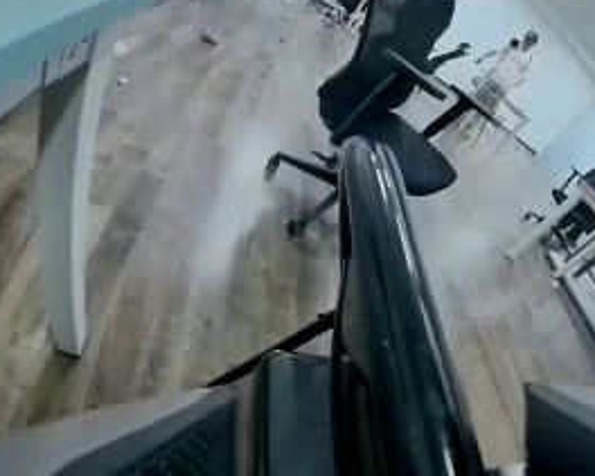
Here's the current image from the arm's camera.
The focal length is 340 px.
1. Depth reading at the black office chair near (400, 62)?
It's 2.9ft away.
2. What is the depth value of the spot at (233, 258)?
That's 3.7ft.
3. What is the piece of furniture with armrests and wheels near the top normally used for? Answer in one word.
Sitting
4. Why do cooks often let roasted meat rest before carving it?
Resting helps the meat hold on to its juices when it is cut.
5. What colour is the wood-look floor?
Greyish brown
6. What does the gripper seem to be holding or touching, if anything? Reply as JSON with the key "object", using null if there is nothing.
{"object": "glossy black curved bar"}
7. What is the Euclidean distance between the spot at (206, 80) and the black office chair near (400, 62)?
Somewhere around 4.4ft.
